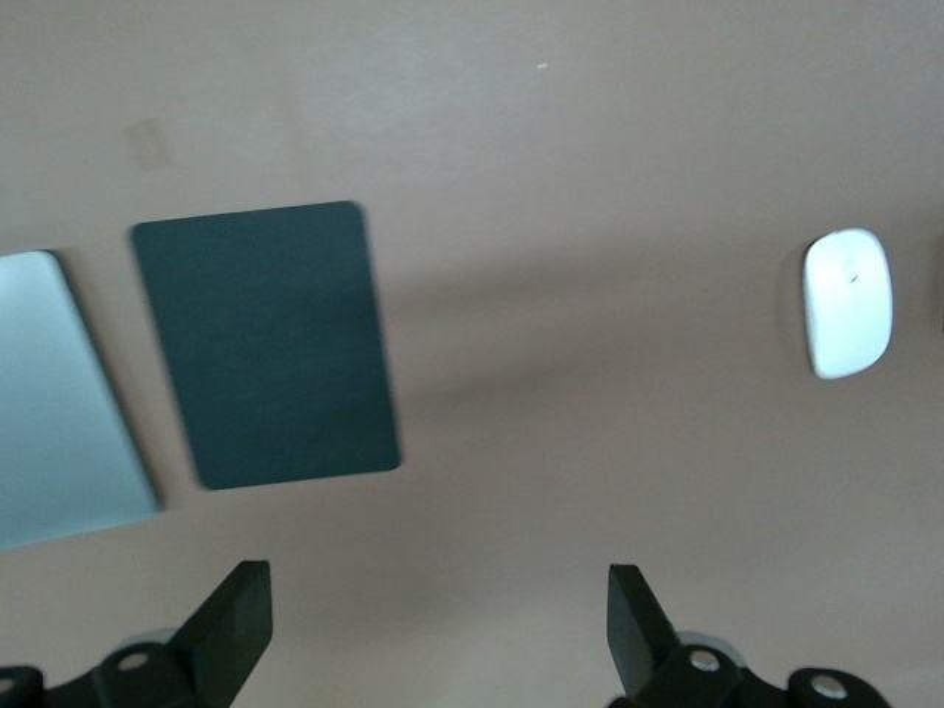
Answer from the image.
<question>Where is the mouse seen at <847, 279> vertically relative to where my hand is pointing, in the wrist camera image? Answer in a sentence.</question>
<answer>From the hand camera's perspective, the mouse seen at <847, 279> is offset from the gripper centerline by 10 cm up.</answer>
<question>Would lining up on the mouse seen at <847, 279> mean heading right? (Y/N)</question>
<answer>Y</answer>
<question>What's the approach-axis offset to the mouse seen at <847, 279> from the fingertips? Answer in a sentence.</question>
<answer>The remaining forward travel before the fingers are even with the mouse seen at <847, 279> is 26 cm.</answer>
